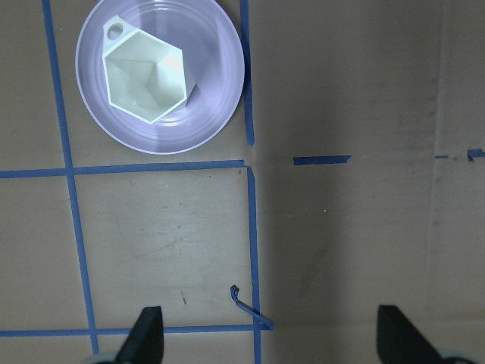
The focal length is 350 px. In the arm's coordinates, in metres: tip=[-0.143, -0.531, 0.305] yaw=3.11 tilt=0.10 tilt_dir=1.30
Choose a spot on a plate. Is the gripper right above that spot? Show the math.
Plate: pixel (217, 114)
Spot straight below the gripper: (259, 179)
Offset right in the image ~ -0.053 m
Offset up in the image ~ 0.086 m
Image right, in the arm's axes = (cos(yaw), sin(yaw)) = (cos(3.11), sin(3.11)) = (-1.000, 0.032)
Image up, in the arm's axes = (-sin(yaw), cos(yaw)) = (-0.032, -1.000)
Move = offset right * image right + offset up * image up = -0.053 * (-1.000, 0.032) + 0.086 * (-0.032, -1.000) = (0.050, -0.088) m
New position = tip + move = (-0.143, -0.531) + (0.050, -0.088) = (-0.093, -0.619) m
Distance to move = sqrt(0.050**2 + (-0.088)**2) = 0.101 m
Lined up (within 0.02 m)? 0.101 >= 0.02, so no
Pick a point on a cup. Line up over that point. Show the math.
Cup: pixel (143, 75)
Spot straight below the gripper: (259, 179)
Offset right in the image ~ -0.141 m
Offset up in the image ~ 0.134 m
Image right, in the arm's axes = (cos(yaw), sin(yaw)) = (cos(3.11), sin(3.11)) = (-1.000, 0.032)
Image up, in the arm's axes = (-sin(yaw), cos(yaw)) = (-0.032, -1.000)
Move = offset right * image right + offset up * image up = -0.141 * (-1.000, 0.032) + 0.134 * (-0.032, -1.000) = (0.137, -0.139) m
New position = tip + move = (-0.143, -0.531) + (0.137, -0.139) = (-0.006, -0.670) m
Distance to move = sqrt(0.137**2 + (-0.139)**2) = 0.195 m
Lined up before moving (within 0.02 m)? 0.195 >= 0.02, so no
